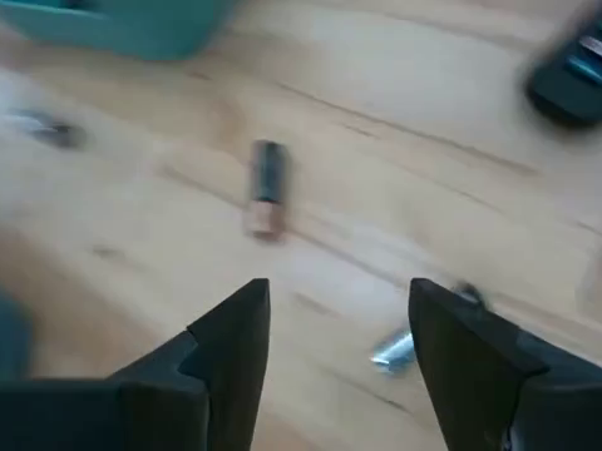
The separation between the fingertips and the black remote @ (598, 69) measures 15.1 centimetres.
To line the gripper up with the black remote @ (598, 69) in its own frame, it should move 11.3 centimetres right and 5.9 centimetres up.
